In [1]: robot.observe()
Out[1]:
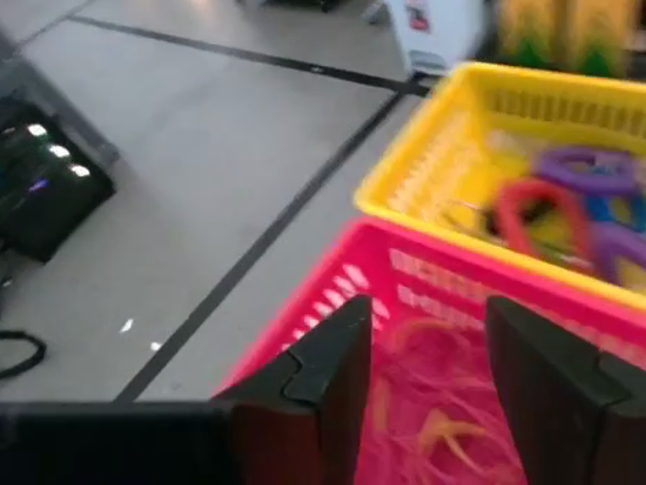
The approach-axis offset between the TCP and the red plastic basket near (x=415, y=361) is 7.8 cm.
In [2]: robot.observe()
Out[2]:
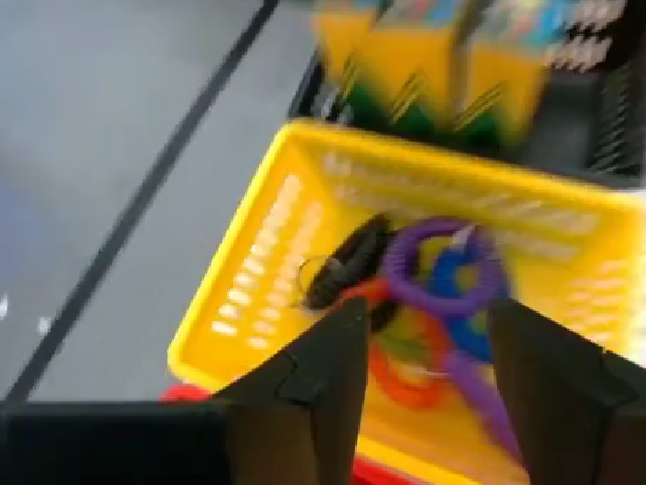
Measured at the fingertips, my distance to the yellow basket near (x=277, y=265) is 11.2 cm.
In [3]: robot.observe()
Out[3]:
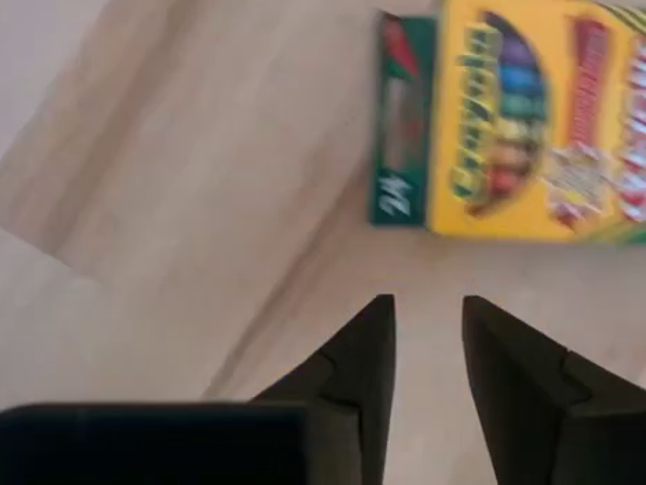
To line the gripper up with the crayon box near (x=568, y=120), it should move 4.2 cm to the right and 4.4 cm up.
